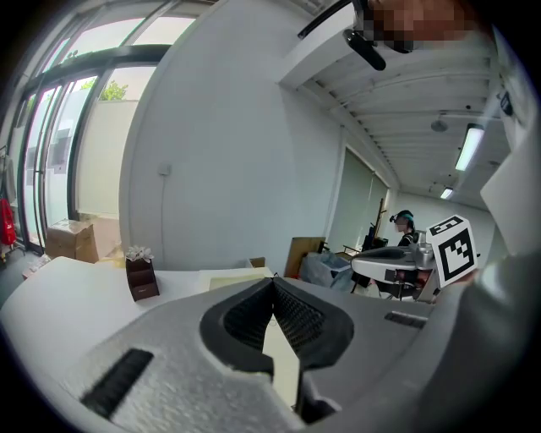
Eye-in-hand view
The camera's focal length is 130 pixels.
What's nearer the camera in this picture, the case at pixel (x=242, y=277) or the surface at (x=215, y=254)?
The case at pixel (x=242, y=277).
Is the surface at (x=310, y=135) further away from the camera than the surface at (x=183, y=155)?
Yes.
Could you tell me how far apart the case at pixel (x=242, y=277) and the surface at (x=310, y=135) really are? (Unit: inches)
Roughly 62.3 inches.
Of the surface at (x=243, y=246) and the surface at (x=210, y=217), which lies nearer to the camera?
The surface at (x=210, y=217).
